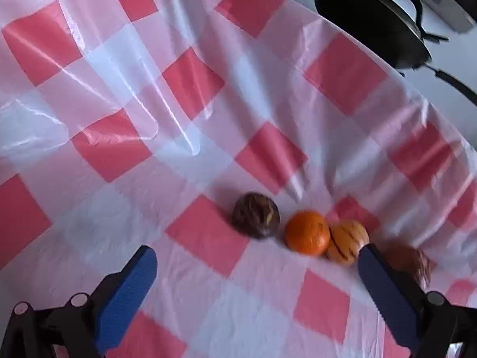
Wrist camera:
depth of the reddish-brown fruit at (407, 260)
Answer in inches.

8.4 inches.

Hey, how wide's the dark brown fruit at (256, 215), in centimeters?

About 4.0 centimeters across.

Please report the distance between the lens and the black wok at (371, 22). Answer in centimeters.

35.0 centimeters, roughly.

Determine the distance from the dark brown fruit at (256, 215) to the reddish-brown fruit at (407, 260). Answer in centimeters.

Just about 16.8 centimeters.

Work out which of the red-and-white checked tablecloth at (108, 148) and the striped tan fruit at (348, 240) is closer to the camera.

The red-and-white checked tablecloth is closest.

